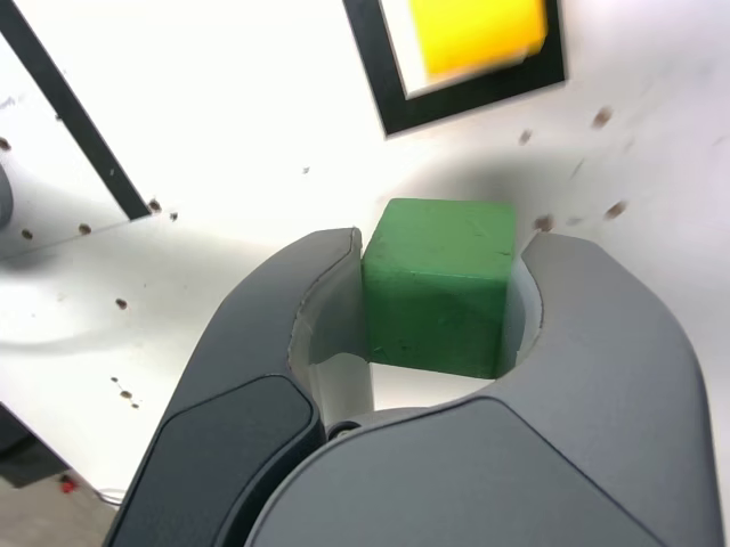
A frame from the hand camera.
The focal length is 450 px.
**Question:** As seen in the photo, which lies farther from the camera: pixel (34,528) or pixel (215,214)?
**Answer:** Pixel (34,528)

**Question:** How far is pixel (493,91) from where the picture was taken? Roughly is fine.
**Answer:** 0.23 m

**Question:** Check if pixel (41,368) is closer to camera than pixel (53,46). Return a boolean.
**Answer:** False

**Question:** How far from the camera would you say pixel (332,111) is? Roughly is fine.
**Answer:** 0.25 m

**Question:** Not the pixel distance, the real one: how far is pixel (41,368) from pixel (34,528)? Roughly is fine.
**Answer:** 2.39 m

